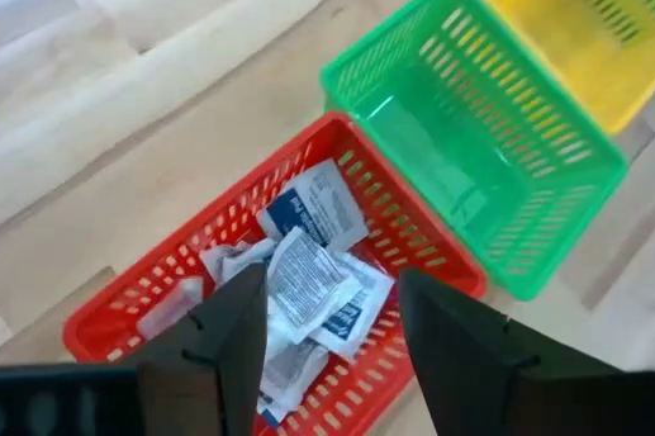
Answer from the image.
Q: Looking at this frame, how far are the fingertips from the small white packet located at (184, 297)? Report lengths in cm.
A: 11.1
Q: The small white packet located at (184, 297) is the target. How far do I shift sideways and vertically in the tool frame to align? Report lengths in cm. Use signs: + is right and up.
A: [-6.6, -5.0]
